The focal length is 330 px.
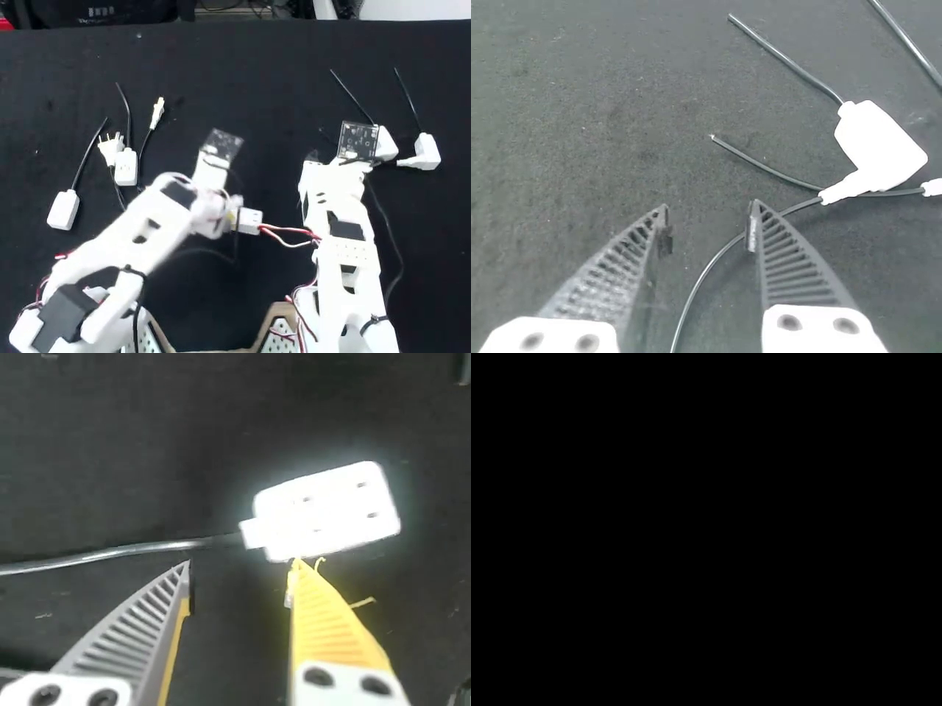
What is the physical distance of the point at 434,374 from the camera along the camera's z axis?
0.480ft

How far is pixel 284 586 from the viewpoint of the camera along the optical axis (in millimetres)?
157

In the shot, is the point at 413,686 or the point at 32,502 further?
the point at 413,686

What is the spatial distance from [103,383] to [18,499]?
0.062 meters

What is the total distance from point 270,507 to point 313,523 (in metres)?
0.016

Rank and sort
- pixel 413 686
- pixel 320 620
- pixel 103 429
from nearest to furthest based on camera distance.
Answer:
pixel 320 620, pixel 103 429, pixel 413 686

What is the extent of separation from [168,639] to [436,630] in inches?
5.42

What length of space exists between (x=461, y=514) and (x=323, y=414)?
80 mm

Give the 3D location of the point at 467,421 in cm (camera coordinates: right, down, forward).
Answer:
(10.8, -4.7, 15.0)

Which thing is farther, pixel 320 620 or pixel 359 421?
pixel 359 421

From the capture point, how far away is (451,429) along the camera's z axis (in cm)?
15.0

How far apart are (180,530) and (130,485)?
29 mm

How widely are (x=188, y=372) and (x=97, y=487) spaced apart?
63 mm

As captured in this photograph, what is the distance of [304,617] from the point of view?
0.099 meters

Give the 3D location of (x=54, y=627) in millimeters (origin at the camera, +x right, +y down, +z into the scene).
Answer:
(-80, 47, 155)

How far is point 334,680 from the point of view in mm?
73

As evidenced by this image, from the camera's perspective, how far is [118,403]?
142 millimetres

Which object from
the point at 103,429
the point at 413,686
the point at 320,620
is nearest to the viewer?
the point at 320,620

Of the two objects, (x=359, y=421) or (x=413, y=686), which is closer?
(x=359, y=421)

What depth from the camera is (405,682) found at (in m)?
0.167

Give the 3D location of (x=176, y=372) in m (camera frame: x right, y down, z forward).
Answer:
(-0.021, -0.064, 0.141)

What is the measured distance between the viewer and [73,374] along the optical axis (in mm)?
139

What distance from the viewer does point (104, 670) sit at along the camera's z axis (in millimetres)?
79
